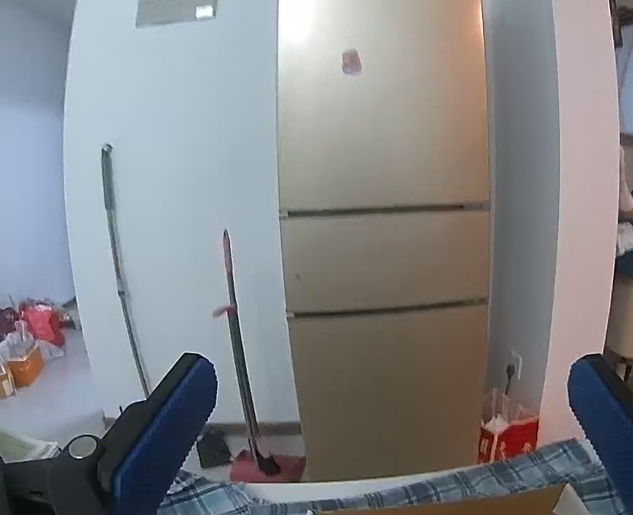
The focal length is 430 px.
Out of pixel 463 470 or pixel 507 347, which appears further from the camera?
pixel 507 347

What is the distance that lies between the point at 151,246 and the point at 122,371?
57.2cm

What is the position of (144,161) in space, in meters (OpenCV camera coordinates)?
(-0.657, -0.342, 1.473)

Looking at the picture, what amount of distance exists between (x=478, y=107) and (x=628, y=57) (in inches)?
50.51

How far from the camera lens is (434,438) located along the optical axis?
1.125 m

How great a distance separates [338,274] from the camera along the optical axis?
1029mm

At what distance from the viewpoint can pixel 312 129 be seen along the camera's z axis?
0.960m

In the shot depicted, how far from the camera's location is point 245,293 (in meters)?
1.572

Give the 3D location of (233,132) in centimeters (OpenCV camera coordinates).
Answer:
(-30.8, -44.0, 145.8)

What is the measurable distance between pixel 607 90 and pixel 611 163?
0.770ft

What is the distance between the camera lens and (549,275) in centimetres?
115.7

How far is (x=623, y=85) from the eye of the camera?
1.485 meters

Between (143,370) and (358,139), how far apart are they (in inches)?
51.37

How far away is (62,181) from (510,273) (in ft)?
11.111

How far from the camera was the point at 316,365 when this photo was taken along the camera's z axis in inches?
42.41

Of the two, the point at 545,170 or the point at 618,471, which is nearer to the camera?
the point at 618,471

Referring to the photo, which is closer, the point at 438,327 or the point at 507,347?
the point at 438,327

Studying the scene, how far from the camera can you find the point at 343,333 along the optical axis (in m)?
1.057

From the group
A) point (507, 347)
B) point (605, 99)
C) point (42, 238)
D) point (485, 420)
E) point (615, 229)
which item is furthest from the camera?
point (42, 238)

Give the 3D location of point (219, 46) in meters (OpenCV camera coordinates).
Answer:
(-0.383, -0.755, 1.394)

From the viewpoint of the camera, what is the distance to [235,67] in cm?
141.2

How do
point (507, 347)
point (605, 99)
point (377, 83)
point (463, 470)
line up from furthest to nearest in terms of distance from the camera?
1. point (507, 347)
2. point (605, 99)
3. point (377, 83)
4. point (463, 470)

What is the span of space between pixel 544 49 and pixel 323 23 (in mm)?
700
